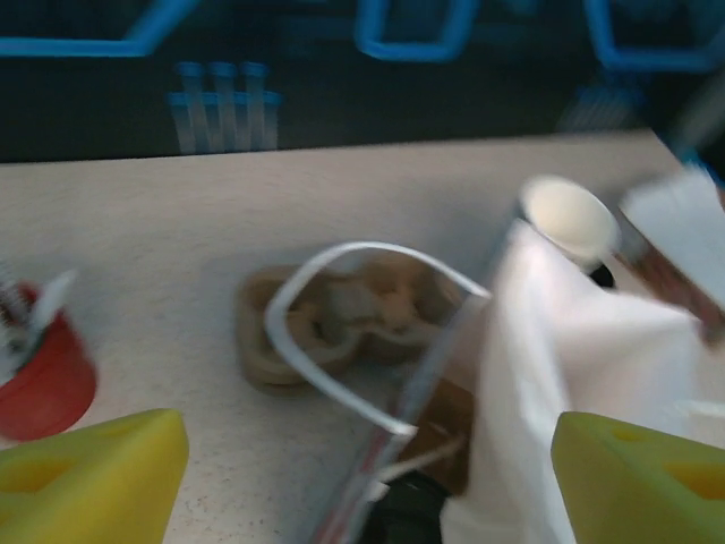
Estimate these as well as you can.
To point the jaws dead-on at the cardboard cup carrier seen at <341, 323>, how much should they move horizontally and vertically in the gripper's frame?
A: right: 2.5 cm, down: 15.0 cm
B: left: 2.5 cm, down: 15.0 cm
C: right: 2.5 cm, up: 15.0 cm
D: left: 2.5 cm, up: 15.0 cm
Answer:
B: left: 2.5 cm, down: 15.0 cm
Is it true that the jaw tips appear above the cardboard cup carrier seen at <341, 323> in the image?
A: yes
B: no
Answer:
B: no
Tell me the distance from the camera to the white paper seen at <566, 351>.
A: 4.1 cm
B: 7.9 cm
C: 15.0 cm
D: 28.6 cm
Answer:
D: 28.6 cm
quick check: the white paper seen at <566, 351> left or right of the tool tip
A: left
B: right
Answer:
B: right
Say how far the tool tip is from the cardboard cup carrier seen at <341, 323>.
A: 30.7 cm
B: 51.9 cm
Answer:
A: 30.7 cm
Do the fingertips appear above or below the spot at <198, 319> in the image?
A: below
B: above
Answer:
A: below
